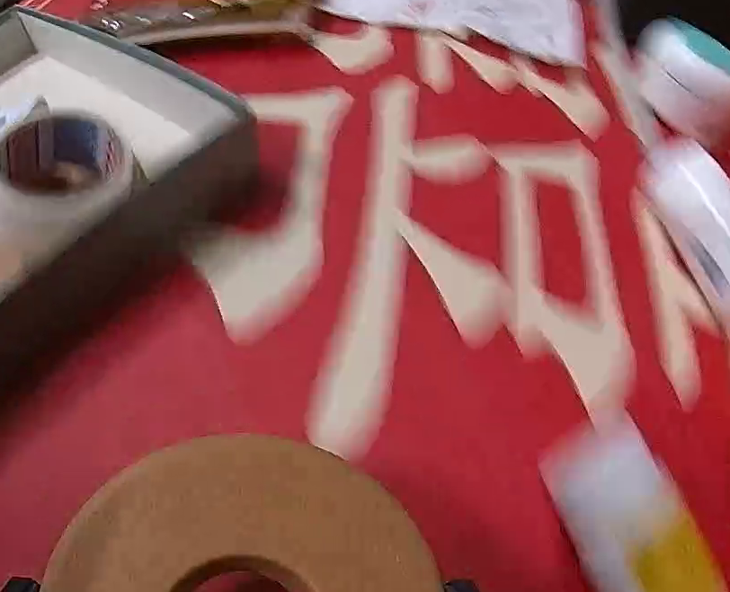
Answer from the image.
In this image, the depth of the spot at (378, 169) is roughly 21.2 cm.
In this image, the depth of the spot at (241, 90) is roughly 23.7 cm.
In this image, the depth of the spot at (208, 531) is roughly 9.3 cm.
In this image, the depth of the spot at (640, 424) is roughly 16.5 cm.
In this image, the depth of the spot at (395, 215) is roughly 19.9 cm.
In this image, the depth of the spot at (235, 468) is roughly 10.1 cm.
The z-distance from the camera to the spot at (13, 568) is 12.0 cm.
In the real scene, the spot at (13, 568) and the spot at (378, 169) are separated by 18.7 cm, point to point.
